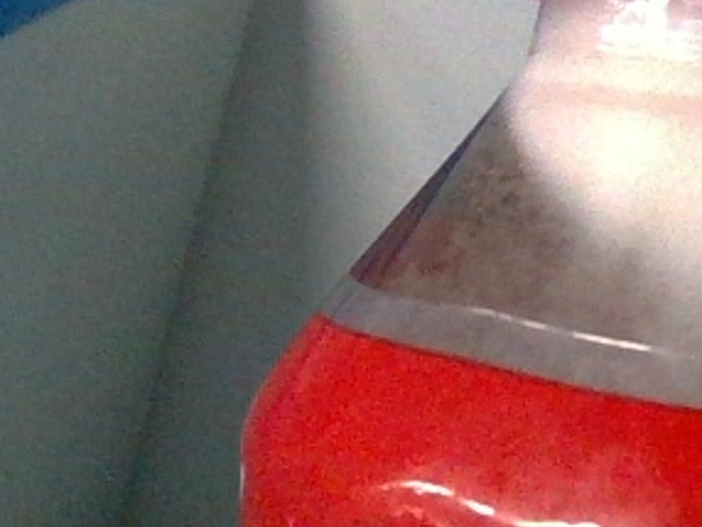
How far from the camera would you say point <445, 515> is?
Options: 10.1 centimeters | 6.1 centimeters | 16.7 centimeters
6.1 centimeters
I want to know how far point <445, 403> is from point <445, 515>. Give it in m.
0.009 meters
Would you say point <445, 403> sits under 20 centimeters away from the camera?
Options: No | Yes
Yes
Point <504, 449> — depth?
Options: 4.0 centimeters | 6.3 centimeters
6.3 centimeters
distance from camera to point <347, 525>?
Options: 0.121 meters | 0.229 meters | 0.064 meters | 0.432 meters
0.064 meters
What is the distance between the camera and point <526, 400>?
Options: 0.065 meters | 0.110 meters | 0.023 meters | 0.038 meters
0.065 meters
